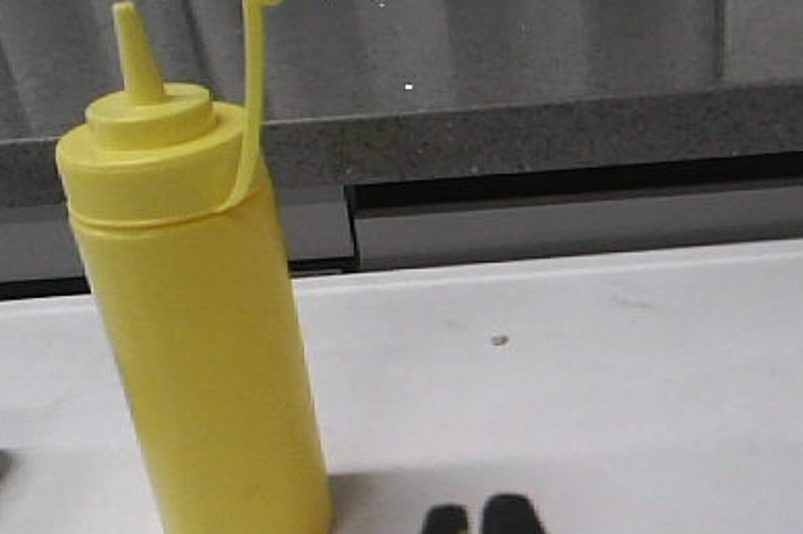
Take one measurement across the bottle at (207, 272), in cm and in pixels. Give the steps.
Real span: about 6.1 cm
Edge pixels: (90, 283), (286, 266)
Apparent span = sqrt((286 - 90)^2 + (283 - 266)^2) = 197 px
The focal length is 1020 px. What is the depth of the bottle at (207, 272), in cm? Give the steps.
Depth = focal length * real span / apparent span = 1020 * 6.1 / 197 = 31.6 cm
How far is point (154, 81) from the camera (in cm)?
31.2
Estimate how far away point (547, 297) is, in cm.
55.2
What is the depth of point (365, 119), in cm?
55.0
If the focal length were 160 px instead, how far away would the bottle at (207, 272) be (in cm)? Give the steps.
Depth = focal length * real span / apparent span = 160 * 6.1 / 197 = 5.0 cm
